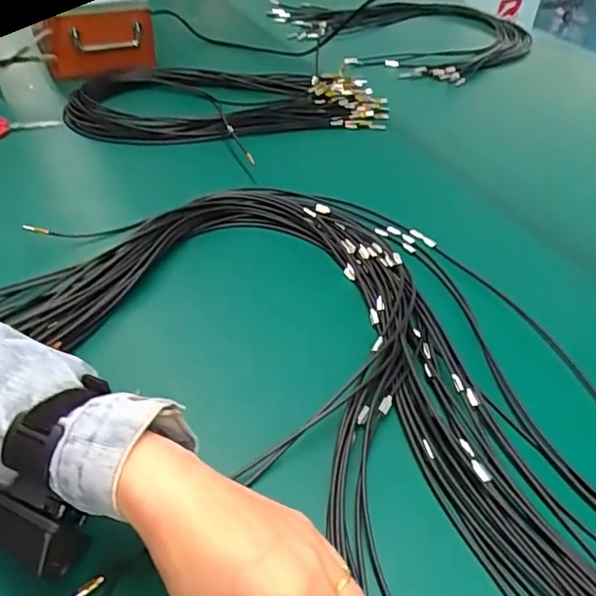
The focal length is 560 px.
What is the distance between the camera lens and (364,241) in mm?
609

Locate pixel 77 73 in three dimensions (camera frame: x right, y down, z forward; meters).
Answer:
(-0.361, -0.368, 0.911)

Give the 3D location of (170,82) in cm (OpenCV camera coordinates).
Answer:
(-21.1, -35.6, 92.1)

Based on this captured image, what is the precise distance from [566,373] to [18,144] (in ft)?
2.472

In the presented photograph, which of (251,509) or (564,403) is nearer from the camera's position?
(251,509)

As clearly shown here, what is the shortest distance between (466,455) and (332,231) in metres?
0.300

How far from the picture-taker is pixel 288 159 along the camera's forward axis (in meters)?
0.874

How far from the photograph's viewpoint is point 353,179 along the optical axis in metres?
0.946

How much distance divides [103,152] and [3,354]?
0.526 m

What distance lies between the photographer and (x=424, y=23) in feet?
4.410

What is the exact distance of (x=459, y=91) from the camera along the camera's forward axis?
43.81 inches

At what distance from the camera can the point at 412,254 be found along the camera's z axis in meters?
0.625

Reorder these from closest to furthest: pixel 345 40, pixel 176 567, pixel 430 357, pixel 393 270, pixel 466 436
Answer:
pixel 176 567
pixel 466 436
pixel 430 357
pixel 393 270
pixel 345 40

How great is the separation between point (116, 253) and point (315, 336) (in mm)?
228

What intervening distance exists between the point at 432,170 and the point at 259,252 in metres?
0.385

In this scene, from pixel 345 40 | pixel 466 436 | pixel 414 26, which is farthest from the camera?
pixel 414 26

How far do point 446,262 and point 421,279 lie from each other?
4.4 cm

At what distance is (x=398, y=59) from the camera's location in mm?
1083

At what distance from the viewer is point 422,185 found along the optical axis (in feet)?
2.988

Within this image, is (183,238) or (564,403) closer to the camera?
(564,403)

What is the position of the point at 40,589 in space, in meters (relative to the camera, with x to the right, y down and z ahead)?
(-0.155, 0.176, 0.336)

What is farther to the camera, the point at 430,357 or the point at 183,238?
the point at 183,238

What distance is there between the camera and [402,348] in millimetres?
483
